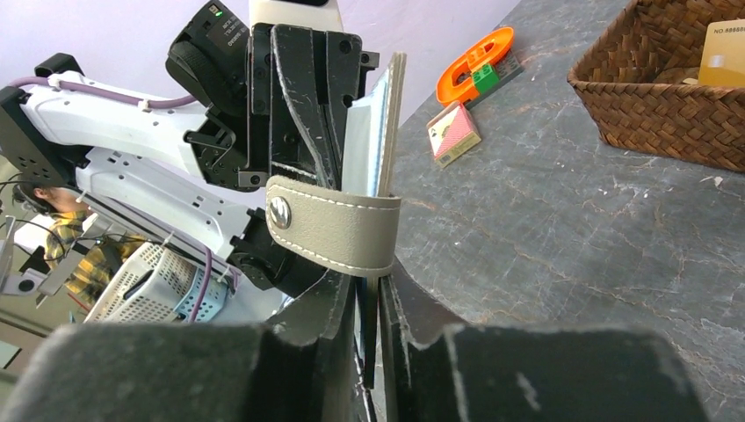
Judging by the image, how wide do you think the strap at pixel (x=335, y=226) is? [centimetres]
approximately 2.1cm
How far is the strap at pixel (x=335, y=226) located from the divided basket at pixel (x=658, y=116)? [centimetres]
approximately 28.0cm
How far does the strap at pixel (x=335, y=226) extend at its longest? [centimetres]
approximately 3.9cm
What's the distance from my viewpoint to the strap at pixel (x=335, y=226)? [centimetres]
approximately 10.0cm
